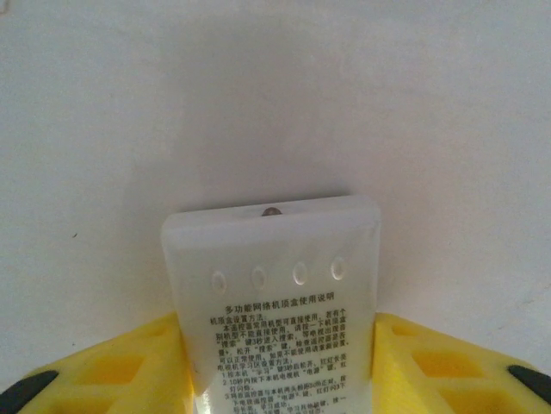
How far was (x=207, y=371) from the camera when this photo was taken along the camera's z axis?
76mm

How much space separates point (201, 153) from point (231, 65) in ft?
0.066

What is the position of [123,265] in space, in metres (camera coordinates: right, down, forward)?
(-0.038, 0.015, 0.085)

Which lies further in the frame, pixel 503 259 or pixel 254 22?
pixel 503 259

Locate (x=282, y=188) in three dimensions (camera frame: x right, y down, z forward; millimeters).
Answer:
(2, -4, 82)

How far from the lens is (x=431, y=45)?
0.245 feet

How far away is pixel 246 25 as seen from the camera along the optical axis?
69 millimetres

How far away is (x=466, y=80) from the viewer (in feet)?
0.257

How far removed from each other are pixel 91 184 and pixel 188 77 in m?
0.033

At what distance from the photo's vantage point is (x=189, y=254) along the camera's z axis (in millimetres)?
68

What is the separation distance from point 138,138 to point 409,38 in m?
0.063

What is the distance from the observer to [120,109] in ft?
0.235

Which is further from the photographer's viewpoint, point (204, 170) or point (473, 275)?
point (473, 275)

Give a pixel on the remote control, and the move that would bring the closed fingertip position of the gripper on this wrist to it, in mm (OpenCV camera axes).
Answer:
[274,259], offset (-2, -24, -24)

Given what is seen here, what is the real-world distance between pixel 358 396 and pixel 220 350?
0.121 ft

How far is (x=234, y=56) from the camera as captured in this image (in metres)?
0.071

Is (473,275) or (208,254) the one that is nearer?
(208,254)

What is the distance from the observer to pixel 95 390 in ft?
0.191
